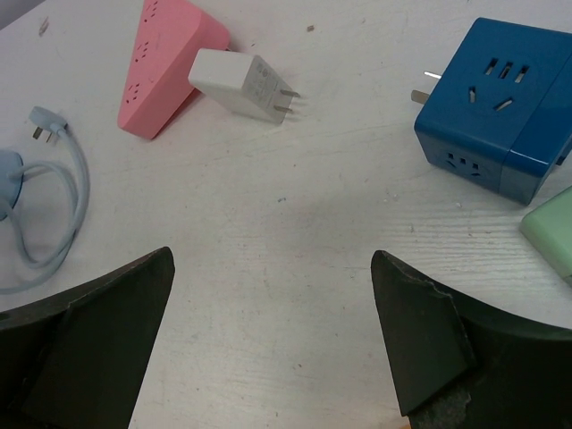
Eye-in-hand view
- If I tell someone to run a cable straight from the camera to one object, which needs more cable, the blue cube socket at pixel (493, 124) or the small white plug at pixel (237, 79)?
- the small white plug
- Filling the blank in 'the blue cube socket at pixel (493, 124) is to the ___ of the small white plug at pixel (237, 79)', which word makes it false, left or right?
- left
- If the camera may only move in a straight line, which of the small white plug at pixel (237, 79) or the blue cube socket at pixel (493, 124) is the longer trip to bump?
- the small white plug
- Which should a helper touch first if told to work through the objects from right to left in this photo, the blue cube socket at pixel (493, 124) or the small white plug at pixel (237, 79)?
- the blue cube socket
